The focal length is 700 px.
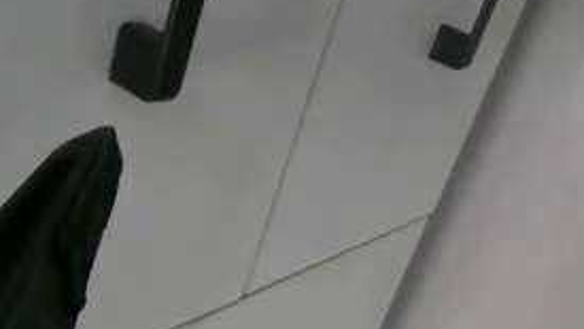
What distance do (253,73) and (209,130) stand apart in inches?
1.06

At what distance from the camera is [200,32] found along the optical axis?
0.770 feet

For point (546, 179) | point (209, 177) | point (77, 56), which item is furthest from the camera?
point (546, 179)

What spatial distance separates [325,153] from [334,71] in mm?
43

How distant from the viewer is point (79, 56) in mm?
208

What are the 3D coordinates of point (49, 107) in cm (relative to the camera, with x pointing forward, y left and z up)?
(20.9, 7.0, 1.6)

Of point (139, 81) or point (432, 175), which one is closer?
point (139, 81)

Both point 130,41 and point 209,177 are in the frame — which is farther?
point 209,177

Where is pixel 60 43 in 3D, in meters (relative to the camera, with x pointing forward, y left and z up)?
(0.202, 0.065, 0.034)

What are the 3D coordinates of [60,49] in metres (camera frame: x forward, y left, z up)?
(0.203, 0.065, 0.032)

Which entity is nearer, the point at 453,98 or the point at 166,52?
the point at 166,52

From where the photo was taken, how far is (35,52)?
19.8cm

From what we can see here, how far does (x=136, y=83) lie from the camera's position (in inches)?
8.49

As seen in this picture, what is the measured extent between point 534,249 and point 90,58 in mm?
467

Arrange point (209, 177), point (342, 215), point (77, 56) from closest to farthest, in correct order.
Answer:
point (77, 56)
point (209, 177)
point (342, 215)

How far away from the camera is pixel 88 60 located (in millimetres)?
211

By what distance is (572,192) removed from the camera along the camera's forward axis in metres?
0.55

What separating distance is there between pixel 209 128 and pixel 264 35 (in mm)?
40

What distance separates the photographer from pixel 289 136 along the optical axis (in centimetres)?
29.4

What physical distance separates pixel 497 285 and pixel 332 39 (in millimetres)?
397

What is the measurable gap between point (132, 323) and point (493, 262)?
40.6cm

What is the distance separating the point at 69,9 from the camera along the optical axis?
0.653ft

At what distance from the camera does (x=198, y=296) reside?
0.30m
